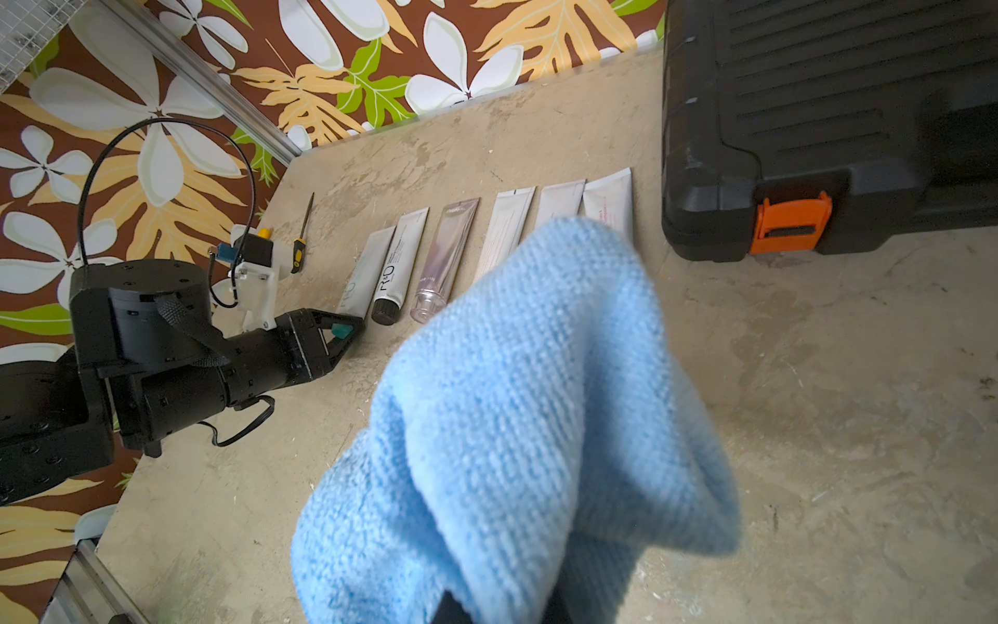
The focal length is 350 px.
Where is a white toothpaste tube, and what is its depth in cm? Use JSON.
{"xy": [608, 200], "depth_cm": 33.7}
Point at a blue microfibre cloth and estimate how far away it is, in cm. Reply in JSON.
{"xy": [535, 458], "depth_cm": 6.1}
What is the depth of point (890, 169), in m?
0.187
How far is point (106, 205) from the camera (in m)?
0.562
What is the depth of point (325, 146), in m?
0.735
